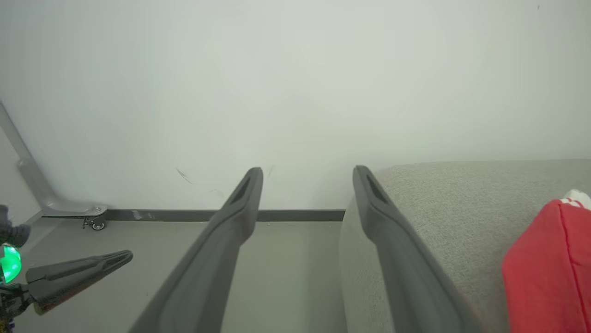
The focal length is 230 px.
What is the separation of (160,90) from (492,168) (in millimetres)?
706

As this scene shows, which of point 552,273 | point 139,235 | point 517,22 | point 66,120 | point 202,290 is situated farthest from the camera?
point 139,235

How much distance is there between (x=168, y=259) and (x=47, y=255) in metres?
0.38

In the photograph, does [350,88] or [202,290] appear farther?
[350,88]

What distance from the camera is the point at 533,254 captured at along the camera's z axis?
6.08 inches

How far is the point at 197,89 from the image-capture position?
0.56 meters

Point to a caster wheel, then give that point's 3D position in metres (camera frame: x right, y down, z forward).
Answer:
(96, 225), at (-0.655, 0.137, 0.736)

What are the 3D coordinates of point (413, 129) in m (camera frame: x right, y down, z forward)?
(0.299, -0.140, 0.583)

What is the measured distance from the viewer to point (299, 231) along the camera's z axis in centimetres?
74.0

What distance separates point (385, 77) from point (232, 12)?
14.06 inches

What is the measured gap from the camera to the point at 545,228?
0.16m

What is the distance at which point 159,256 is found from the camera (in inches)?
26.03

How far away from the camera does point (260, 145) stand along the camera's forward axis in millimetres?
631

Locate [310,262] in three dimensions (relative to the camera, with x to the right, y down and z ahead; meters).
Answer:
(0.039, 0.220, 0.642)

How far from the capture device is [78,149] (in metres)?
0.66

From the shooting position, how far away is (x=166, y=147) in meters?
0.65

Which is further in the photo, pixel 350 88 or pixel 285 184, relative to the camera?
pixel 285 184

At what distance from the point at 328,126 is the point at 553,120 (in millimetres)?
552
